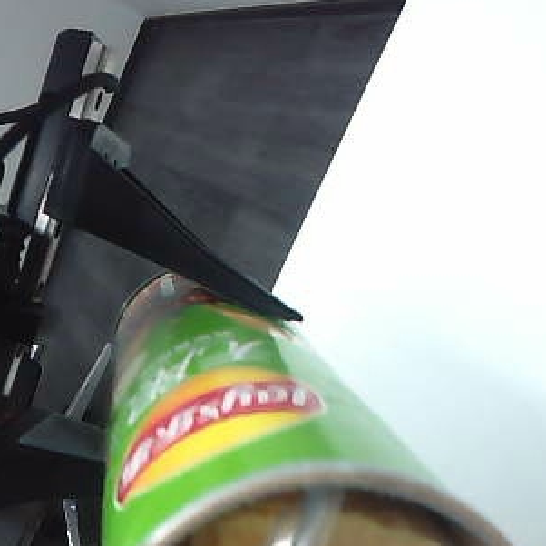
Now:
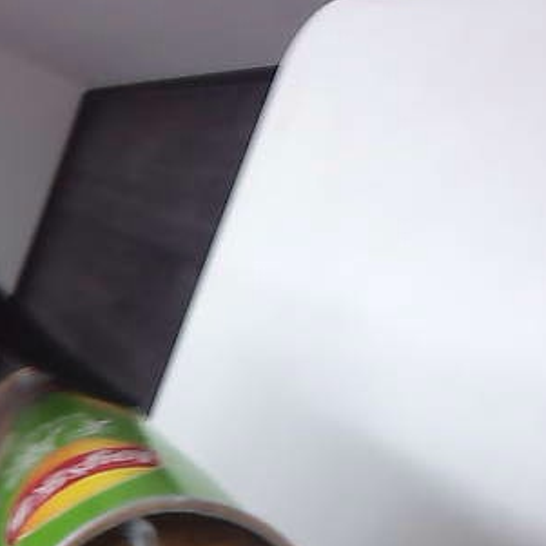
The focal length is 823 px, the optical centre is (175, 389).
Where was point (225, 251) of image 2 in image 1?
[338, 187]
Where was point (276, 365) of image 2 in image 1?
[402, 315]
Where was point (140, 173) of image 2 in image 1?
[199, 108]
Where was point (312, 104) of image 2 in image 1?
[454, 23]
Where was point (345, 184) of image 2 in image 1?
[496, 113]
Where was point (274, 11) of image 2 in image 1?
out of view
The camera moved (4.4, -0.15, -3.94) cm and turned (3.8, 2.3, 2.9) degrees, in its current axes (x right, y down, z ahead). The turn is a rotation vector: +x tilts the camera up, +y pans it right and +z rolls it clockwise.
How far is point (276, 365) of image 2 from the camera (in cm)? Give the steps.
Match in image 1: (402, 315)
Lens distortion: small
Corrected for the turn = (402, 315) rotated by (-3.8, -2.3, -2.9) degrees = (363, 360)
Disparity in x = 363 - 276 = 87 px
Pixels from centre = 363 - 175 = 188 px
Depth = (focal length * move right - pixels from centre * move ahead) / disparity = (823 * 4.4 - 188 * (-3.94)) / 87 = (3621.2 - (-740.72)) / 87 = 4361.92 / 87 = 50.1 cm
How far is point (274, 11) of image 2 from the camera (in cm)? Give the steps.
Match in image 1: out of view, so can't triangulate
Estimated depth ~ 163.8 cm
